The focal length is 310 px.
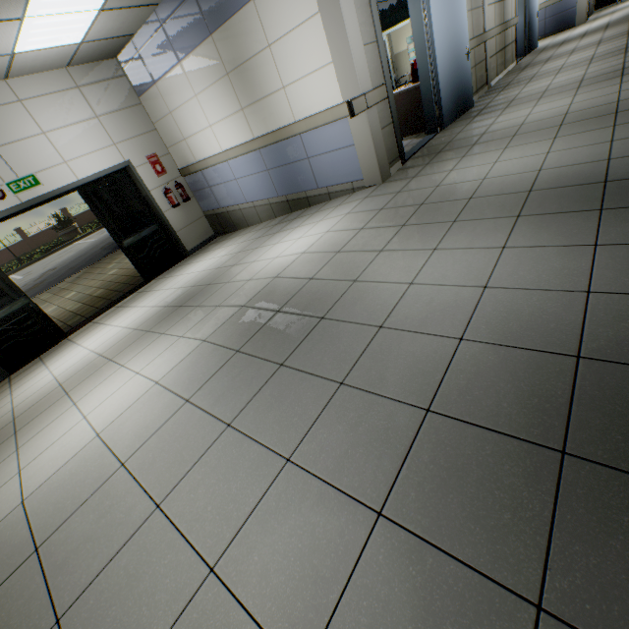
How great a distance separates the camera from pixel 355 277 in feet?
8.89

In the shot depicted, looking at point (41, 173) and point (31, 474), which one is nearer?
point (31, 474)

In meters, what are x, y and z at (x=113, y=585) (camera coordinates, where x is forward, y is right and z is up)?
(1.34, -0.86, -1.16)

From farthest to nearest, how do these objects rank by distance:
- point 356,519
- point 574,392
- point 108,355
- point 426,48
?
point 426,48
point 108,355
point 574,392
point 356,519

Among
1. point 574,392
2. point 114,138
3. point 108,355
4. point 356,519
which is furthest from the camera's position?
point 114,138

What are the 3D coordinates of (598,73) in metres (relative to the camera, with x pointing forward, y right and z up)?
(5.29, 4.77, 4.06)

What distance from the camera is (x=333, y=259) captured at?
3.15 meters

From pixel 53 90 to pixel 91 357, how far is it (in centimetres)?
506

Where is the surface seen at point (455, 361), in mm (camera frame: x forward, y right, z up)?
(1639, 735, -243)

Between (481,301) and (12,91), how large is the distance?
7714 mm

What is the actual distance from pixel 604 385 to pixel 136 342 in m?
4.06

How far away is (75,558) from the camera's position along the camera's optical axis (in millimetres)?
1512

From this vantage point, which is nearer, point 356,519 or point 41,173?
point 356,519

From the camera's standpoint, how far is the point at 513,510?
1.06 m

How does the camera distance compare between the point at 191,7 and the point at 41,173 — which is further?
the point at 41,173

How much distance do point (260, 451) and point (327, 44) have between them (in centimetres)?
470

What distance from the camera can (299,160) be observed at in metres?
5.27

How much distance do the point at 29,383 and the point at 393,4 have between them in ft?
36.7

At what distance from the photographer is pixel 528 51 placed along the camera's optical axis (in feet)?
33.7

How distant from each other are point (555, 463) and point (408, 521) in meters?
0.57

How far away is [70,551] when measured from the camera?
1552 mm

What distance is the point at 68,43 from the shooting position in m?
4.84

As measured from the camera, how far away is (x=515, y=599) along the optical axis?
2.96ft
